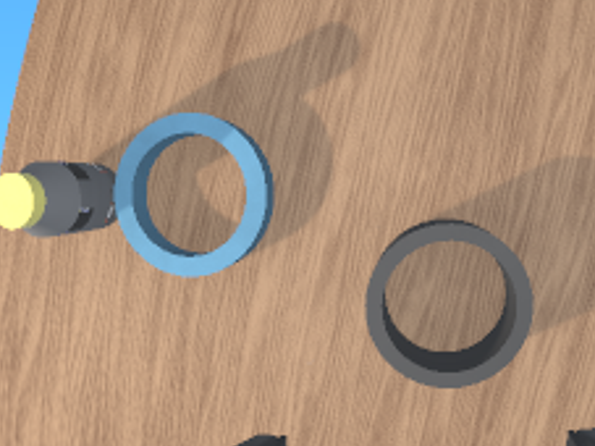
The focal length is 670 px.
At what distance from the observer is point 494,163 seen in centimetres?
40.3

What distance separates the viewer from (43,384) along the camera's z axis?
46.8cm

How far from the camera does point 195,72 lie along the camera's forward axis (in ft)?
1.420

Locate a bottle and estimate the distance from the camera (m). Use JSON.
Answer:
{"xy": [56, 198], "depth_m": 0.365}

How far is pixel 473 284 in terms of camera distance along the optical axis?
41.0 centimetres

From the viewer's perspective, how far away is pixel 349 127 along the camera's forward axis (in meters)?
0.417

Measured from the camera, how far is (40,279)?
18.20 inches
